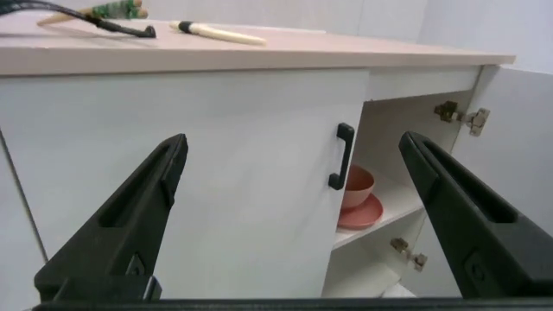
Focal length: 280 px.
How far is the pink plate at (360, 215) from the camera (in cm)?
64.9
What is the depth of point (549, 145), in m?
0.549
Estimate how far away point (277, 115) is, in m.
0.325
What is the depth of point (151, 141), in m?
0.254
